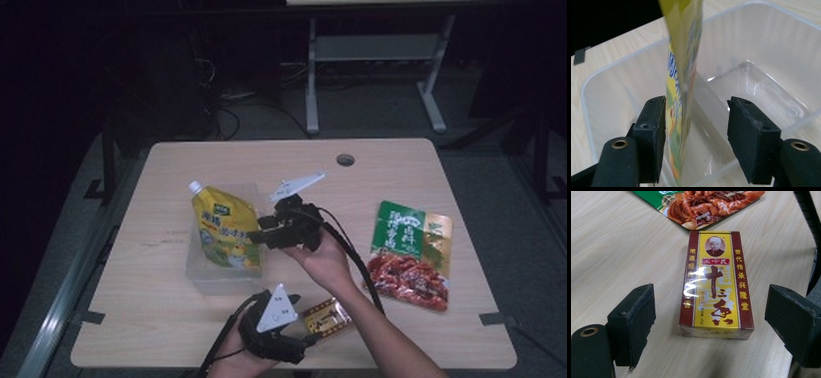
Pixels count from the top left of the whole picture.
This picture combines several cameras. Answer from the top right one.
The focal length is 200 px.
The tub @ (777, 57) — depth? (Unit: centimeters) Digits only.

26.7

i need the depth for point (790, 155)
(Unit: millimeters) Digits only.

64

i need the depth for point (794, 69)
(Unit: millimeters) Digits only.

250

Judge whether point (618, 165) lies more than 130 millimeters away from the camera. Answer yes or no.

no

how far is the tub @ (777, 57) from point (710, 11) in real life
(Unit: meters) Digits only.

0.209

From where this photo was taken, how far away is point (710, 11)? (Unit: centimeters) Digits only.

41.7

